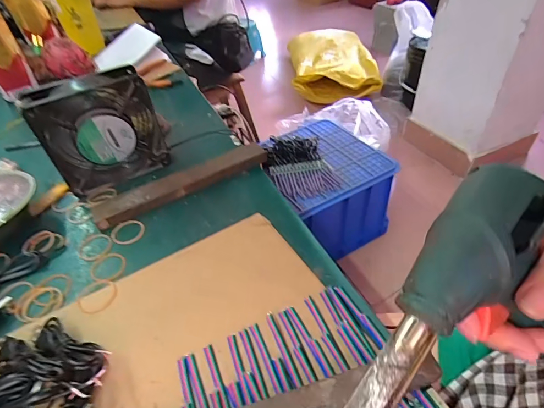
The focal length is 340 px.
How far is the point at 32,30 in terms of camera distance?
0.70 metres

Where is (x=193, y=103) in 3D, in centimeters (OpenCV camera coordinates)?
(-12.8, -16.5, 56.3)

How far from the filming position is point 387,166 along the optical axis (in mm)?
1123

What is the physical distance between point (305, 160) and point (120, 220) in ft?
2.77

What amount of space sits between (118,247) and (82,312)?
2.91 inches

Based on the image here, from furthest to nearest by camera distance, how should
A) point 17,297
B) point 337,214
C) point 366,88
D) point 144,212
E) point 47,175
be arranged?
point 366,88 > point 337,214 > point 47,175 > point 144,212 > point 17,297

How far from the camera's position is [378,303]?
1145 millimetres

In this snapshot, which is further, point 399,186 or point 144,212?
point 399,186

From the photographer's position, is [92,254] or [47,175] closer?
[92,254]

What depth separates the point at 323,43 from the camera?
90.64 inches

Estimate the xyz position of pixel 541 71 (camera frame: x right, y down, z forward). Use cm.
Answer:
(107.8, -53.1, 137.4)

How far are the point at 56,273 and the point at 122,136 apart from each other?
6.29 inches

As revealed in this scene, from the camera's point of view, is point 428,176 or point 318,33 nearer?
point 428,176

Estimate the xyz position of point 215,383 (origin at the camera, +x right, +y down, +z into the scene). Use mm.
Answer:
(-39, 126, 241)

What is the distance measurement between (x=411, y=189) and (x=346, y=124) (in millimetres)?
431

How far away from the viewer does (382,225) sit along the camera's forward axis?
127.6 cm

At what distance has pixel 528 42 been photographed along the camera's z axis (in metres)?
1.21

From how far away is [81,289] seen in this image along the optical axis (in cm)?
31.4

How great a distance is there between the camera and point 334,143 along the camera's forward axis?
48.57 inches

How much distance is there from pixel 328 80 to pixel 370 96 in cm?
27.0

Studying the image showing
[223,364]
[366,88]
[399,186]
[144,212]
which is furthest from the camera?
[366,88]

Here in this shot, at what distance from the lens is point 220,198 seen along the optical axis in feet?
1.29

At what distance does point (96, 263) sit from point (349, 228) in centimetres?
93.3
